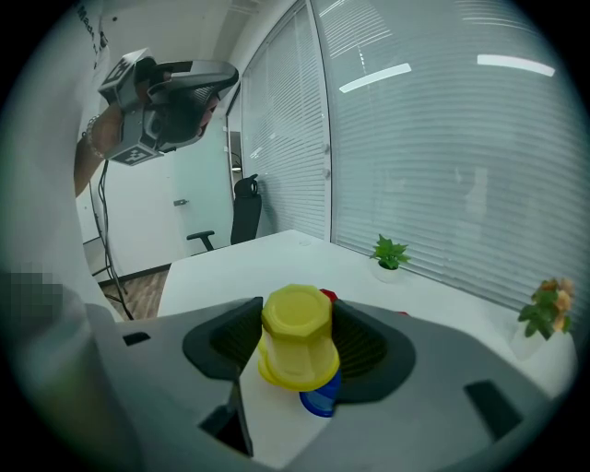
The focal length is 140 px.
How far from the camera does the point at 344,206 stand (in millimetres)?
499

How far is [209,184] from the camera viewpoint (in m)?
1.81

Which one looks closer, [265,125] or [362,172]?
[362,172]

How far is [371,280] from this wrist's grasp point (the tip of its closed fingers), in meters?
0.29

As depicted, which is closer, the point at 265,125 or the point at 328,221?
the point at 328,221

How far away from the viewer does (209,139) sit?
1.65 m

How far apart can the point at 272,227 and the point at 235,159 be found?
5.317ft

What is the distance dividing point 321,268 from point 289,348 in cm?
32.3

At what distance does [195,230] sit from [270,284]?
6.863 feet

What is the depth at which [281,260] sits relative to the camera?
1.474 ft

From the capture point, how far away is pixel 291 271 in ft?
1.27

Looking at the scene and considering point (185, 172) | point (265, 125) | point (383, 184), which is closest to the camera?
point (383, 184)

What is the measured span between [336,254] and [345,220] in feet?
0.46

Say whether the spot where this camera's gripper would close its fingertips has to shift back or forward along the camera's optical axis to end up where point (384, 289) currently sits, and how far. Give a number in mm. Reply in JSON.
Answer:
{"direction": "forward", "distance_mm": 177}

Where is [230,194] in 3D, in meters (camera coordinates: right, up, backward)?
(-1.036, 0.648, -1.992)

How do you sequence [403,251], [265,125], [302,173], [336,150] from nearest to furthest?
[403,251] → [336,150] → [302,173] → [265,125]

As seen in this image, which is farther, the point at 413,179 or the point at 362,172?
the point at 362,172

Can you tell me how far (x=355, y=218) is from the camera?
1.553ft

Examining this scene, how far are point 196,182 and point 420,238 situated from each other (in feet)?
7.89

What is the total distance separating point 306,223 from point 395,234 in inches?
16.26

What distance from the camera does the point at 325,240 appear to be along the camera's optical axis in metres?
0.58

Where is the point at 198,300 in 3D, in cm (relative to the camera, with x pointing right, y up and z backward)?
(-23.5, -15.3, -27.7)

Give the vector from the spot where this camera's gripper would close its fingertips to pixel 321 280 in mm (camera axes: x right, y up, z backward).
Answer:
(68, -60, -234)

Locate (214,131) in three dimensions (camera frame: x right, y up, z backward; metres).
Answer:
(-1.252, 1.584, -1.642)

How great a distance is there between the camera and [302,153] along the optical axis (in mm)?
597

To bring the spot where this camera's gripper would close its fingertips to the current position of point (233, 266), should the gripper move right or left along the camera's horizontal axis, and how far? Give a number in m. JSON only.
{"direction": "left", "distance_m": 0.196}

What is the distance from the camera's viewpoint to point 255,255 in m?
0.49
